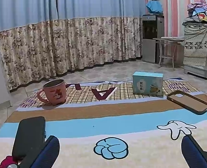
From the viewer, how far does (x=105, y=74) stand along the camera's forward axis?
239.0 cm

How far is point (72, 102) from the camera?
500 mm

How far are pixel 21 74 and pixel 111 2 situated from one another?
206.9cm

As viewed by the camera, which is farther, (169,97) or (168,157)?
(169,97)

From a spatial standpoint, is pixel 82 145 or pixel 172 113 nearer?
pixel 82 145

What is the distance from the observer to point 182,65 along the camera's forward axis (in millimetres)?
2521

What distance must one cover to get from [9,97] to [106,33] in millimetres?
2026

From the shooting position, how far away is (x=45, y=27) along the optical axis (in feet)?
6.950

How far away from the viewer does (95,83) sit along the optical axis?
2.141ft

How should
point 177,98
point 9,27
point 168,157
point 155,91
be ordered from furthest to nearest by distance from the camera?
point 9,27, point 155,91, point 177,98, point 168,157

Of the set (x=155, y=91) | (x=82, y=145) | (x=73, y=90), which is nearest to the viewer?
(x=82, y=145)

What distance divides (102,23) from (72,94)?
7.936 feet

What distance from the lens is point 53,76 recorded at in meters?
2.441

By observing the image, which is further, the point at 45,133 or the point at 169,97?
the point at 169,97

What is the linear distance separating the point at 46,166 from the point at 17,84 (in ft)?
7.934

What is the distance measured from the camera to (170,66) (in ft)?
8.640

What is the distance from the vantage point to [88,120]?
397 millimetres

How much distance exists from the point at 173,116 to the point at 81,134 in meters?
0.251

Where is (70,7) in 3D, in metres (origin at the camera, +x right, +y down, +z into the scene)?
(-0.588, -1.287, 2.263)

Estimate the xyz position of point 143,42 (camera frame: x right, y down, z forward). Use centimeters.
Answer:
(83.5, -91.0, 304.2)

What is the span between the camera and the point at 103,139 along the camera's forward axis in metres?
0.317

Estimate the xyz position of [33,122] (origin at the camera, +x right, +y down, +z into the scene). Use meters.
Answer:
(-0.195, 0.103, 0.370)

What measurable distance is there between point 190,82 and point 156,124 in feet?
6.144
